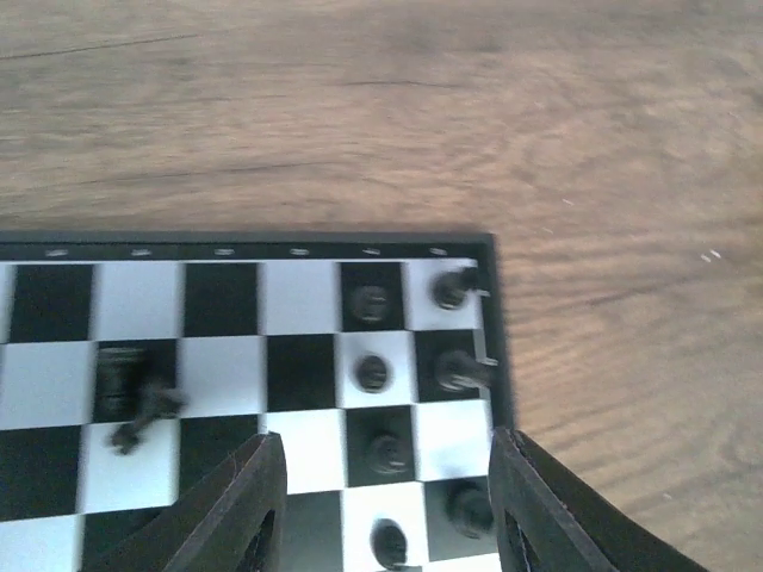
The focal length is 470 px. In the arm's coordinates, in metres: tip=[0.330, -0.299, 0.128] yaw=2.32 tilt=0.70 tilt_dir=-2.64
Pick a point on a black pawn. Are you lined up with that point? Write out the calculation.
Black pawn: at (388, 541)
Where the gripper would land if it went straight down: (339, 433)
Offset right in the picture ≈ 0.019 m
Offset up in the picture ≈ -0.041 m
Picture right, in the arm's axes = (cos(yaw), sin(yaw)) = (cos(2.32), sin(2.32)) = (-0.681, 0.732)
Picture up, in the arm's axes = (-sin(yaw), cos(yaw)) = (-0.732, -0.681)
Move = offset right · picture right + offset up · picture up = 0.019 · (-0.681, 0.732) + (-0.041) · (-0.732, -0.681) = (0.017, 0.042) m
Target = tip + move = (0.330, -0.299) + (0.017, 0.042) = (0.347, -0.257) m
Length of the move = √(0.017² + 0.042²) = 0.045 m
Lined up (within 0.02 m)? 0.045 ≥ 0.02, so no
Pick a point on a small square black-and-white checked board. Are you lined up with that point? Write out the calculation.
Small square black-and-white checked board: at (242, 316)
Where the gripper would land if it went straight down: (339, 433)
Offset right in the picture ≈ -0.041 m
Offset up in the picture ≈ 0.048 m
Picture right, in the arm's axes = (cos(yaw), sin(yaw)) = (cos(2.32), sin(2.32)) = (-0.681, 0.732)
Picture up, in the arm's axes = (-sin(yaw), cos(yaw)) = (-0.732, -0.681)
Move = offset right · picture right + offset up · picture up = -0.041 · (-0.681, 0.732) + 0.048 · (-0.732, -0.681) = (-0.007, -0.063) m
Target = tip + move = (0.330, -0.299) + (-0.007, -0.063) = (0.323, -0.362) m
Length of the move = √((-0.007)² + (-0.063)²) = 0.063 m
Lined up (within 0.02 m)? 0.063 ≥ 0.02, so no
